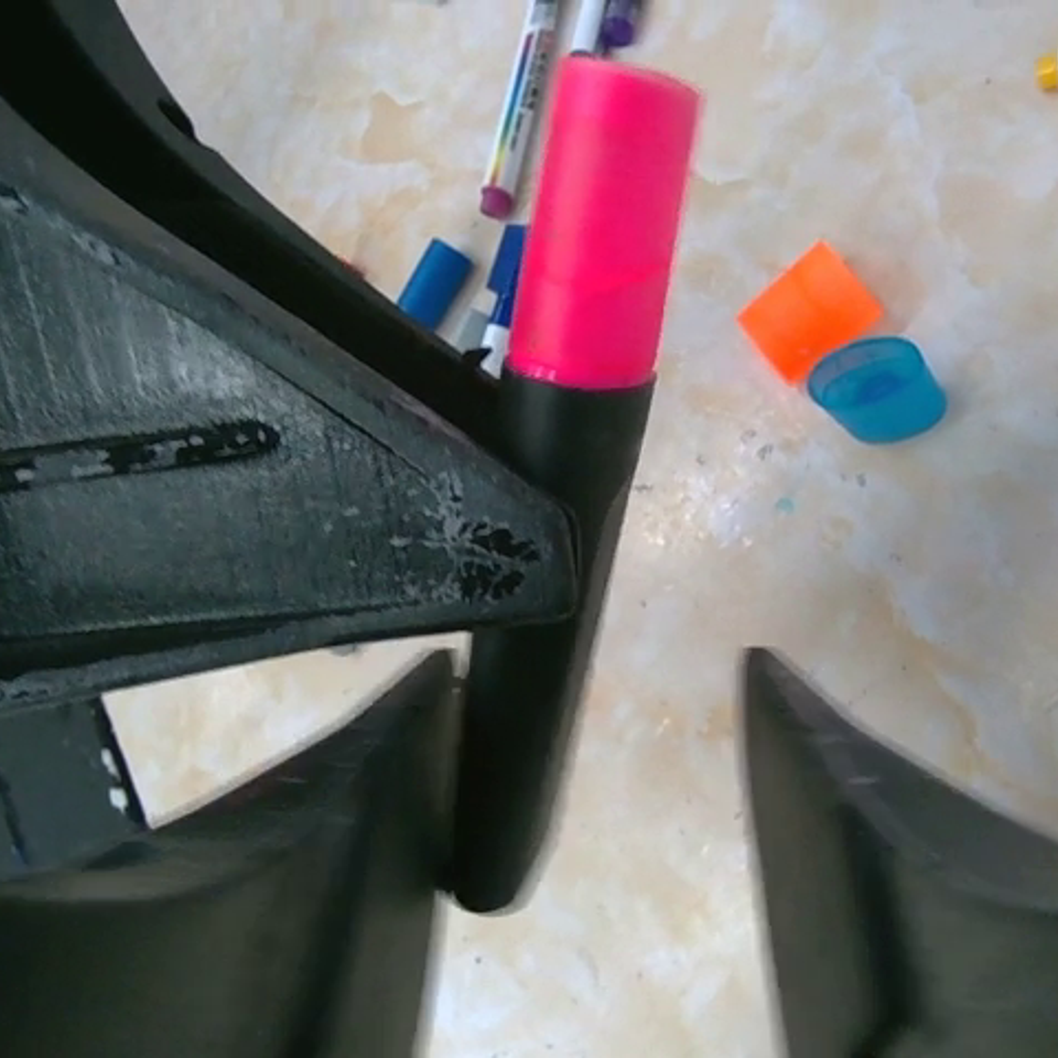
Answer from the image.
> Is the blue cap at x=871, y=384 small enough across to fit a 1.2 centimetres opening?
(a) No
(b) Yes
a
> How long is it, the pink cap at x=624, y=111?
3.2 centimetres
> Which one's nearer, the pink cap at x=624, y=111 or the orange cap at x=812, y=314?
(a) the orange cap
(b) the pink cap
b
> Let me know the depth of the blue cap at x=871, y=384.
(a) 15.6 centimetres
(b) 31.1 centimetres
(c) 11.0 centimetres
(d) 22.0 centimetres
d
> In the real world, how wide is the pink cap at x=624, y=111?
1.5 centimetres
